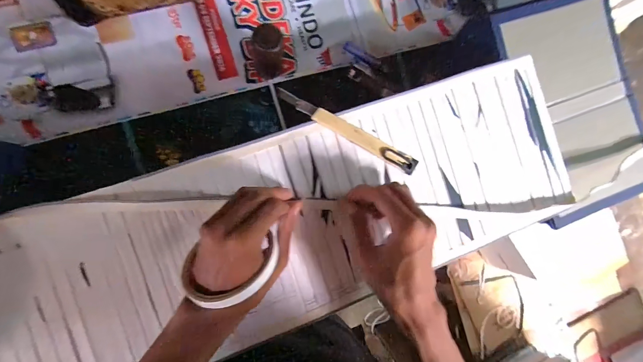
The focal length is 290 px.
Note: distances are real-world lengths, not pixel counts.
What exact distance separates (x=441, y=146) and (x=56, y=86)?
1.722 ft

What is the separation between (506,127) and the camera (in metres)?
0.36

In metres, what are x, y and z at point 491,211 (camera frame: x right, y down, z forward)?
(0.207, 0.037, 0.358)

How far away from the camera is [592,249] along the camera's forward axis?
1263 mm

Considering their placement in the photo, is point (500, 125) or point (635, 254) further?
point (635, 254)

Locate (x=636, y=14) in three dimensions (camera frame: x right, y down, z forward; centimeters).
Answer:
(153.3, -80.8, 142.6)

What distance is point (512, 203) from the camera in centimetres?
36.3

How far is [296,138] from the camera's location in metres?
0.32

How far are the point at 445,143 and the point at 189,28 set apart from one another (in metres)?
0.40

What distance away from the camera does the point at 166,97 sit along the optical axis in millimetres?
434

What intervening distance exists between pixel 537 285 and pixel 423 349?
1.34 meters

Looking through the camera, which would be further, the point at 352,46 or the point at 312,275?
the point at 352,46

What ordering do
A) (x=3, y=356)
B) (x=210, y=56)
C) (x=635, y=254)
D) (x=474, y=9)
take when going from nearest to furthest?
(x=3, y=356) < (x=210, y=56) < (x=474, y=9) < (x=635, y=254)

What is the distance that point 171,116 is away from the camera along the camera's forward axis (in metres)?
0.43

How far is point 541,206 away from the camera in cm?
37.3

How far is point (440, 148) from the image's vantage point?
0.35m

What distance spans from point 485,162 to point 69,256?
1.507 feet

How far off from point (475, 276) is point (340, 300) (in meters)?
1.10

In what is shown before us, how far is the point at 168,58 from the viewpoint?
43.6 cm

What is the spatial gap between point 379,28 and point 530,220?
368 mm

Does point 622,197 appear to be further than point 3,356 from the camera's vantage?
Yes

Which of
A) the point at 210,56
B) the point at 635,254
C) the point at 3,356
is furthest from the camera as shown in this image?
the point at 635,254

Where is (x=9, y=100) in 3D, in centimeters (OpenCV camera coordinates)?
(-42.8, -11.0, 40.2)
